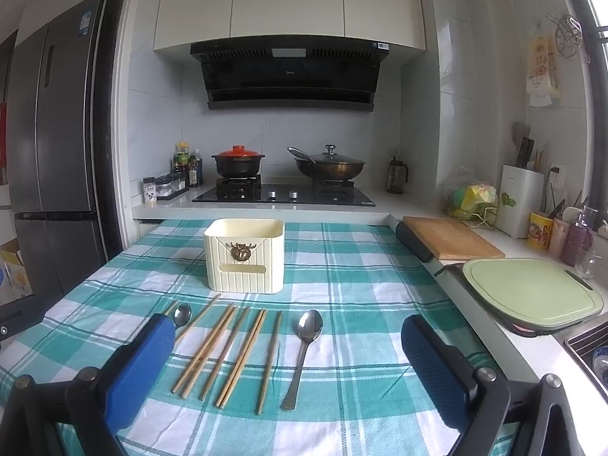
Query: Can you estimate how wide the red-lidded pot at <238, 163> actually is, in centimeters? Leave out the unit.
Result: 20.8
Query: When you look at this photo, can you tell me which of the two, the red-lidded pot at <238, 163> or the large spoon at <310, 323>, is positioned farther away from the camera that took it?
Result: red-lidded pot
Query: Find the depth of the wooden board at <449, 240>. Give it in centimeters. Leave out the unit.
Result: 64.6
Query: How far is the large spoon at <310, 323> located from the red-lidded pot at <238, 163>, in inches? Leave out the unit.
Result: 36.0
